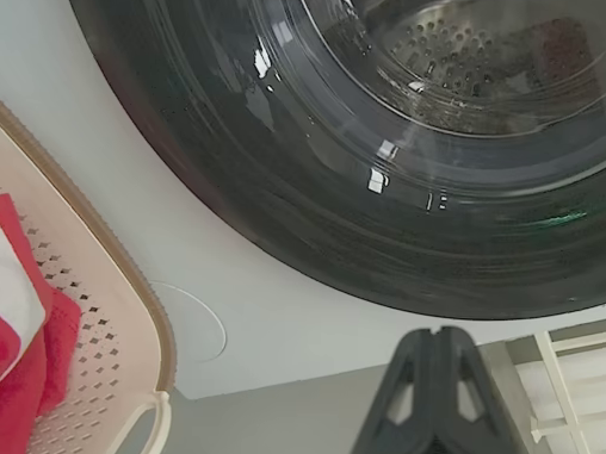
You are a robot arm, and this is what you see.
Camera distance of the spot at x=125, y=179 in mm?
481 millimetres
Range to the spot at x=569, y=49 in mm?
357 millimetres
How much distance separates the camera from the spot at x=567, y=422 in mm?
1625 millimetres
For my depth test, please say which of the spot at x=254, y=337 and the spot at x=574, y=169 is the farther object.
The spot at x=254, y=337
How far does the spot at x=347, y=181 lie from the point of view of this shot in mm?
426 millimetres
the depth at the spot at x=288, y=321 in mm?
495 millimetres
